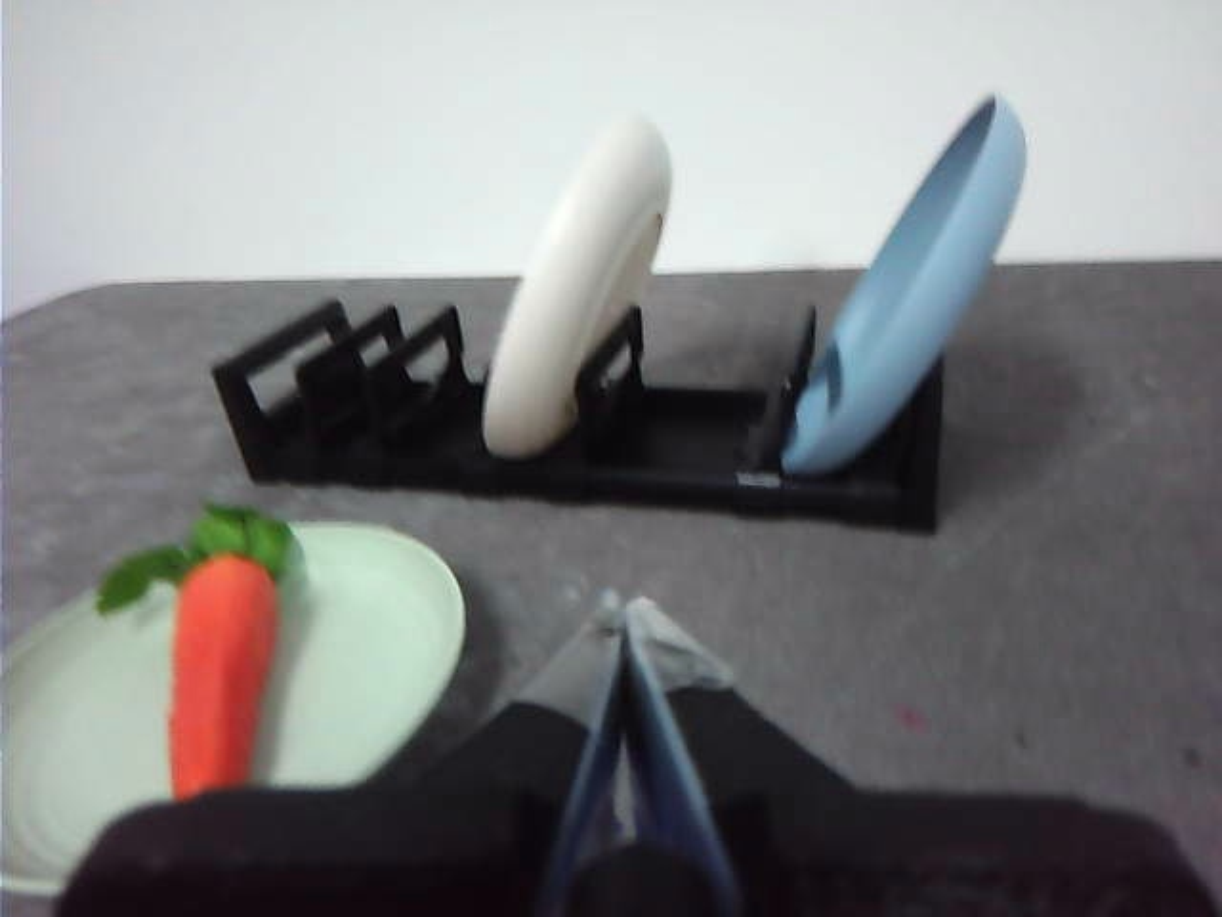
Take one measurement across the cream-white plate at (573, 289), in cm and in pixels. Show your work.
Actual size ≈ 17.8 cm
Opposite edges: (497, 453), (658, 130)
Size in pixels = √((658 - 497)² + (453 - 130)²) = 361 px
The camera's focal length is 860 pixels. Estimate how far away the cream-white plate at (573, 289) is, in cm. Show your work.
Depth = focal length × actual size / size in pixels = 860 × 17.8 / 361 = 42.4 cm
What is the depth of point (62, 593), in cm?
45.2
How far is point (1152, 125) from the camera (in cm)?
65.4
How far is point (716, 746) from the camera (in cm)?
8.7
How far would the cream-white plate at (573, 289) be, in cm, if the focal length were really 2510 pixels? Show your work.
Depth = focal length × actual size / size in pixels = 2510 × 17.8 / 361 = 123.8 cm
